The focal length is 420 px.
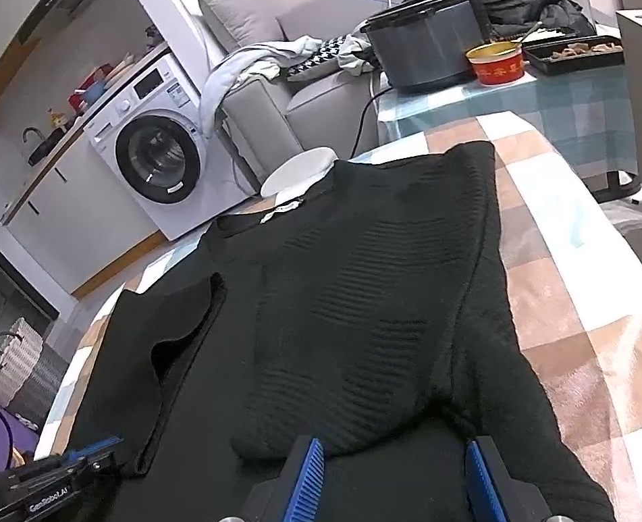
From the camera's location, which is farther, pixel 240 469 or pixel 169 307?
pixel 169 307

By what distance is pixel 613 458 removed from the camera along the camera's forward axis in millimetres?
138

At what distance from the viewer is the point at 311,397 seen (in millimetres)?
241

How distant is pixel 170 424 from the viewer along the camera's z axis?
12.51 inches

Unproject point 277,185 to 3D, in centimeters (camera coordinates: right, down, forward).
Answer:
(-18.0, -30.6, 164.4)

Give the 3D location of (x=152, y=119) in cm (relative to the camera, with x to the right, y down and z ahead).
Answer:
(-89.7, -77.7, 198.1)

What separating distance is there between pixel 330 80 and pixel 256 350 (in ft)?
5.47

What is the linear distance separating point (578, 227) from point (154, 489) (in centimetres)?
37.8

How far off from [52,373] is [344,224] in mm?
1692

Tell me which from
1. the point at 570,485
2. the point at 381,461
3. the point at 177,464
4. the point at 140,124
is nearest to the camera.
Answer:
the point at 570,485

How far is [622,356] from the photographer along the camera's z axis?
0.17 m

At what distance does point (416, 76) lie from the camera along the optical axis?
3.176ft

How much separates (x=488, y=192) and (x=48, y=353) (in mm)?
1870

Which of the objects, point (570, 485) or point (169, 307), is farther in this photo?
point (169, 307)

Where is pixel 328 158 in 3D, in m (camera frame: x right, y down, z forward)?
(0.020, -0.405, 1.597)

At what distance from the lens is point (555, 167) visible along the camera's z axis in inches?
12.85

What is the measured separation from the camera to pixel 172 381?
1.184 feet

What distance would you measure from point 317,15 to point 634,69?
2.01 metres

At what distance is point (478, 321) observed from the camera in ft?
0.68

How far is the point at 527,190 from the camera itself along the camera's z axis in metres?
0.32

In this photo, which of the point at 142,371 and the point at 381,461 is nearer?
the point at 381,461

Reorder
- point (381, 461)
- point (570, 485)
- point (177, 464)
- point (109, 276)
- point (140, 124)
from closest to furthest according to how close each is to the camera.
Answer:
point (570, 485), point (381, 461), point (177, 464), point (140, 124), point (109, 276)

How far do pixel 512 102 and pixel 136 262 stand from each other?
2.60 m
